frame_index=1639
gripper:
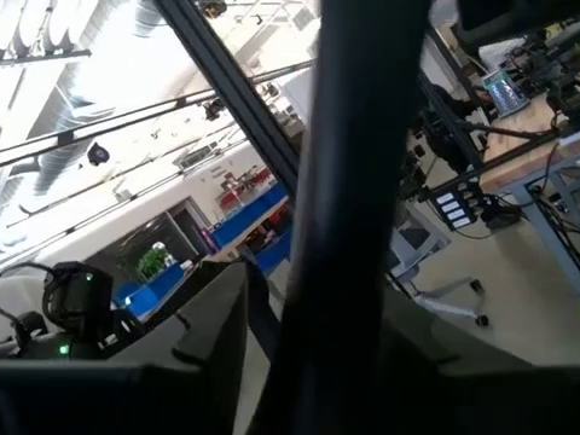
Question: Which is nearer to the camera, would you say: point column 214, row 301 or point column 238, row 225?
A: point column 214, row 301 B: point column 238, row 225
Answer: A

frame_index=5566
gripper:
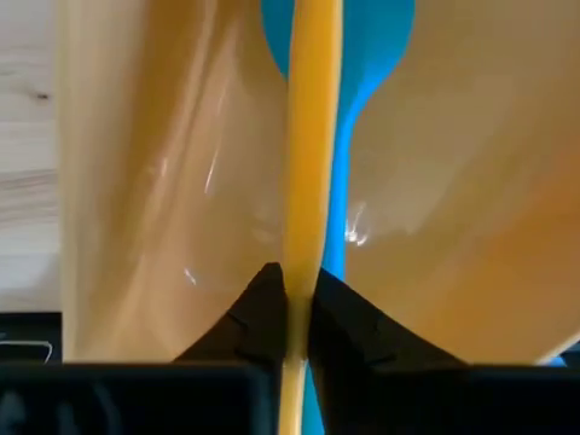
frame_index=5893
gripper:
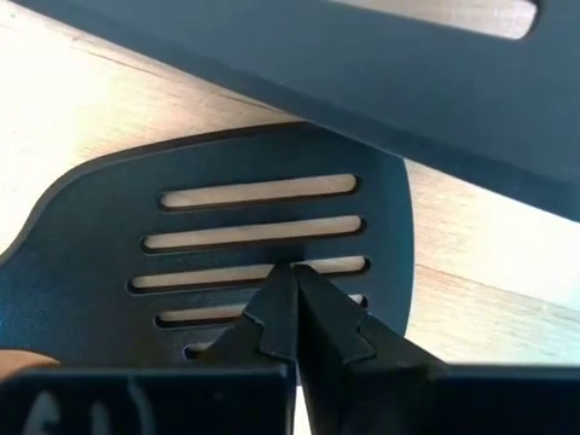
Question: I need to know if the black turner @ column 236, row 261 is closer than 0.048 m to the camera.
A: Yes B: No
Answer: B

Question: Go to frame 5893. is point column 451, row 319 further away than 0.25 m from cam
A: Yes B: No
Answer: B

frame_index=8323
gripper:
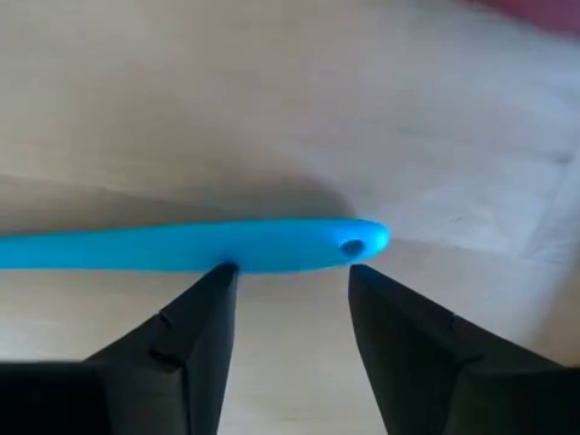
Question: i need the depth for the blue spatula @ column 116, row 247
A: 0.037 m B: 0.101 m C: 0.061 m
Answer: B

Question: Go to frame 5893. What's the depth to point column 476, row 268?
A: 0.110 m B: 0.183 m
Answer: A

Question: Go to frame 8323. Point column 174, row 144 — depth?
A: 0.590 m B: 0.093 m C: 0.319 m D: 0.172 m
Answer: B

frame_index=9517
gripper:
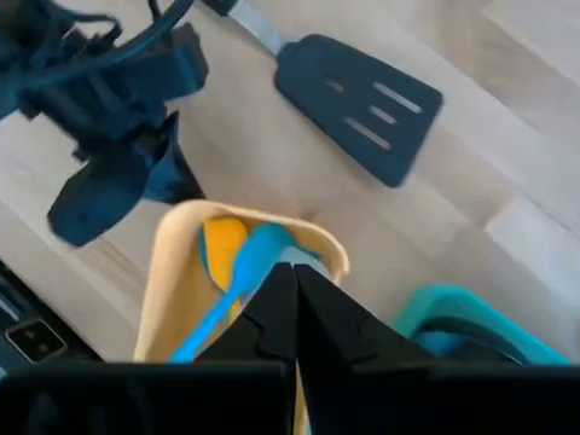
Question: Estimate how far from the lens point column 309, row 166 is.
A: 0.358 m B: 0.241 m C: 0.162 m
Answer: A

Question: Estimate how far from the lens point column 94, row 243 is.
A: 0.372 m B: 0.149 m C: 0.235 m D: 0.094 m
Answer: A

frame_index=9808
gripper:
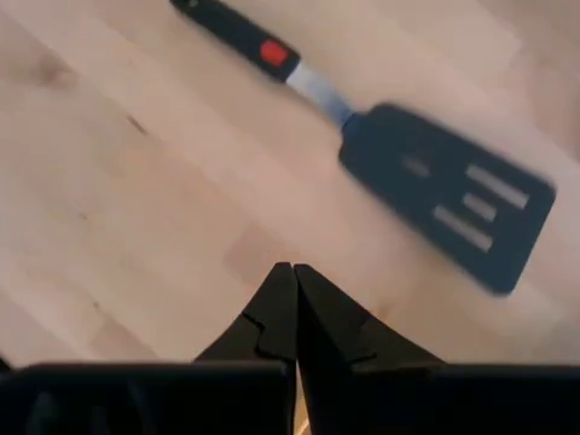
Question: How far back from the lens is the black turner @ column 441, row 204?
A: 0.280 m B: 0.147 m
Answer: A

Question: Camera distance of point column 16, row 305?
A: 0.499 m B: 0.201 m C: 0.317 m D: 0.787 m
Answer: C

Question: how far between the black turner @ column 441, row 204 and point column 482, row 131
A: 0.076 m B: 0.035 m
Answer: A

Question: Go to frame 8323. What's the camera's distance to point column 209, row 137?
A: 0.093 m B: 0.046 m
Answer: A

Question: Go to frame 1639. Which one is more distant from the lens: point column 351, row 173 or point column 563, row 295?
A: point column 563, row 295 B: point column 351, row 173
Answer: A

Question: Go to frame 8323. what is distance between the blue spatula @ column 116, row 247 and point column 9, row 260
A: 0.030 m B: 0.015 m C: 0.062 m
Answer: A

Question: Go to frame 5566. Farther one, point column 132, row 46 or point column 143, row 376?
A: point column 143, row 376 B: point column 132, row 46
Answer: B

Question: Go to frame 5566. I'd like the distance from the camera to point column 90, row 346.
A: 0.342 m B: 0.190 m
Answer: B

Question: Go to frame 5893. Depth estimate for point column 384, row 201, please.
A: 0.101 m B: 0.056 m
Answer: A

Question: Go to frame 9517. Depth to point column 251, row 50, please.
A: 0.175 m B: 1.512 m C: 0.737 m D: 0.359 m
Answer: D

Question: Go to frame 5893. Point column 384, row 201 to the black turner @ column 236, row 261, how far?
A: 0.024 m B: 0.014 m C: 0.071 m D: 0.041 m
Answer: D

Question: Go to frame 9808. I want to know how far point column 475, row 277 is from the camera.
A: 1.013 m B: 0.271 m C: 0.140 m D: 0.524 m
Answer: B

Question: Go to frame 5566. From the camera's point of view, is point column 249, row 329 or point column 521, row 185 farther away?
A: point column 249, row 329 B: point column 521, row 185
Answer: B

